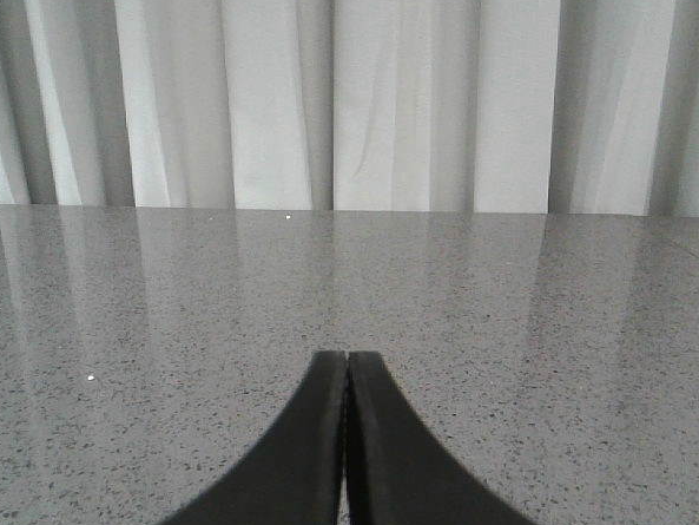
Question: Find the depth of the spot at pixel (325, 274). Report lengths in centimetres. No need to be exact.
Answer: ~56 cm

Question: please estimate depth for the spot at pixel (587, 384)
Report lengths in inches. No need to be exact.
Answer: ~15 in

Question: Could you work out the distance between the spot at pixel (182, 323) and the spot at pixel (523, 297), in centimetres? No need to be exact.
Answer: ~29 cm

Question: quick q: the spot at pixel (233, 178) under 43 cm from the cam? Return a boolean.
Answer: False

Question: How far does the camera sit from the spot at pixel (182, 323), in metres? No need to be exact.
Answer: ~0.45 m

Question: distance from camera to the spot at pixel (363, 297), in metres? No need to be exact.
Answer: ~0.50 m

